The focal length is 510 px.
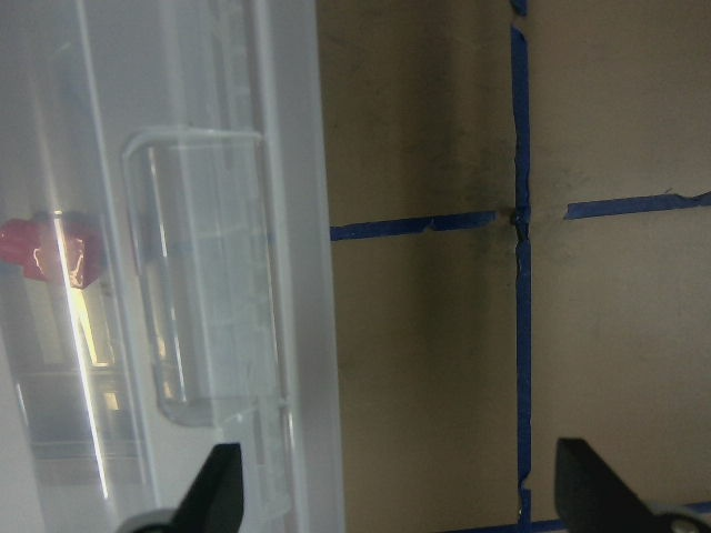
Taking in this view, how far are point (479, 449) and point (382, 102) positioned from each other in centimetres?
24.8

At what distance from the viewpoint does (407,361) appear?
0.350 metres

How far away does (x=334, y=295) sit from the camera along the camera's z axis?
33.8cm

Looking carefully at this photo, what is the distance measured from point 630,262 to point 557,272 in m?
0.049

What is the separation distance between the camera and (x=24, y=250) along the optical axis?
0.293 m

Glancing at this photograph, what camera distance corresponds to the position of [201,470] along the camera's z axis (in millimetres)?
130

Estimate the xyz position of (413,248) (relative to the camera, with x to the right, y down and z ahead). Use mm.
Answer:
(33, -10, 332)

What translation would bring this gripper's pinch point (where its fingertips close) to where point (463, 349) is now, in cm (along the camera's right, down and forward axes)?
(5.8, -0.1, 19.0)

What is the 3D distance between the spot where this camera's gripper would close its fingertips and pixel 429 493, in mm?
244

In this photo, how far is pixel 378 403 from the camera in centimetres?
35.6

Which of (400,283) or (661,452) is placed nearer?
(400,283)

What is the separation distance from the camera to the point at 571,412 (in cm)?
36.4

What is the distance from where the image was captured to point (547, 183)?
1.068 feet

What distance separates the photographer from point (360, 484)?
370mm

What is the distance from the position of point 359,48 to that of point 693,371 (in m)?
0.316

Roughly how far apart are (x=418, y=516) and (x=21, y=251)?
0.318 meters

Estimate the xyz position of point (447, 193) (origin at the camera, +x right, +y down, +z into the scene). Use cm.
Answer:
(5.4, -4.4, 32.5)

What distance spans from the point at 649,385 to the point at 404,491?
0.621 feet

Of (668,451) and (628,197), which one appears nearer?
(628,197)

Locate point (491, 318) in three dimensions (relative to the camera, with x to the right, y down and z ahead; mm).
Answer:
(87, 37, 345)

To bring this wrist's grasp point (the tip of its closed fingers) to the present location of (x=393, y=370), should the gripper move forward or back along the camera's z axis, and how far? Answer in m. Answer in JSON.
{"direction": "forward", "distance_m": 0.192}

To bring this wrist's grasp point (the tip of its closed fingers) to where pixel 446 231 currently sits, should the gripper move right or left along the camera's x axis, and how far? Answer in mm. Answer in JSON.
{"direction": "right", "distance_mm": 43}

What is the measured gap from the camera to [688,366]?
359 mm

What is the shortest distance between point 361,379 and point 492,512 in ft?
0.480
